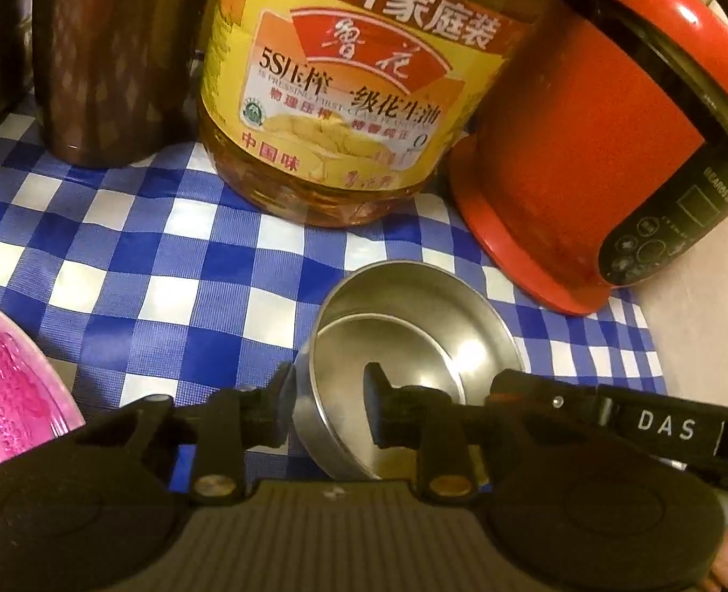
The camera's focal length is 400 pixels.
Prompt: From the camera, how far is the spot at pixel (618, 282)? (in metres)
Response: 0.25

Prompt: Camera-to-steel bowl at (414, 363) range? (in metres)
Response: 0.22

Prompt: Which has the larger depth value, the spot at pixel (518, 249) or the spot at pixel (109, 252)?
Response: spot at pixel (518, 249)

Prompt: How far back from the lens is the spot at pixel (243, 98)? (in metres)
Response: 0.17

